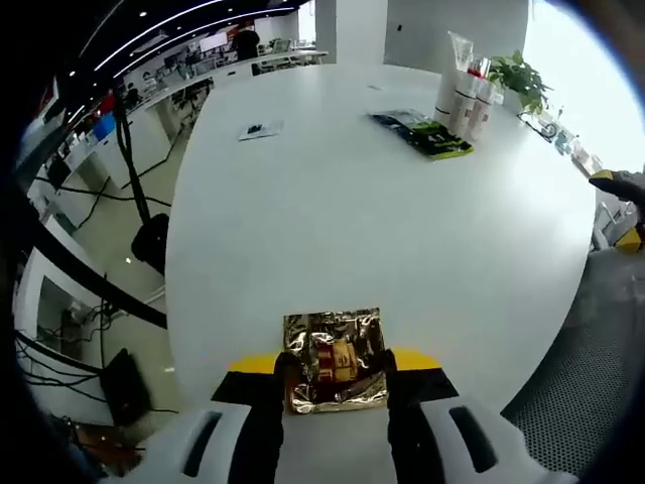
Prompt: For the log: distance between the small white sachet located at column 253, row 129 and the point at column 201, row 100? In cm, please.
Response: 333.5

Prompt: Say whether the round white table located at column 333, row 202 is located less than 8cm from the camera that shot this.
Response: no

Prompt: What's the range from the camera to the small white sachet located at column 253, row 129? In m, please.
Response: 0.279

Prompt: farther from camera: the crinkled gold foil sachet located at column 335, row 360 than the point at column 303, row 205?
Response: no

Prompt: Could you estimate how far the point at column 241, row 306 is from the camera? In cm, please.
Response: 13.5

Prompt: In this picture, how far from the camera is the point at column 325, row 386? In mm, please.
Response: 107

